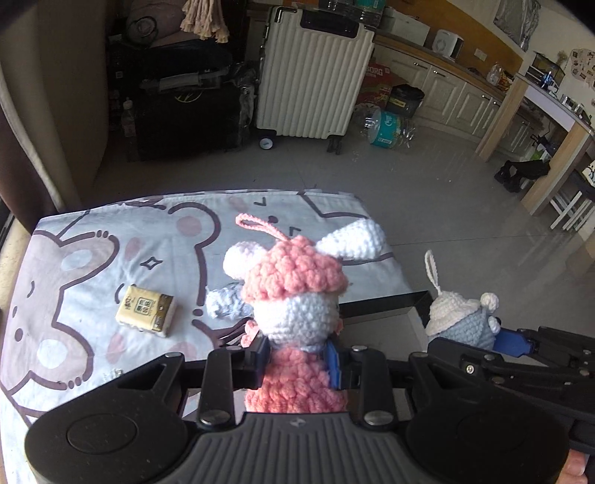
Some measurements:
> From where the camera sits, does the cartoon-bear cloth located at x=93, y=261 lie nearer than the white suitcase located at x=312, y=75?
Yes.
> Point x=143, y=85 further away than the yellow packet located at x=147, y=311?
Yes.
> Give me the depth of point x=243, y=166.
Roughly 86.4 cm.
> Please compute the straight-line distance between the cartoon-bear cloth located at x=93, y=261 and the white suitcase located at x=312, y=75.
Roughly 82.9 cm.
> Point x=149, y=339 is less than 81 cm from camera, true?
Yes.
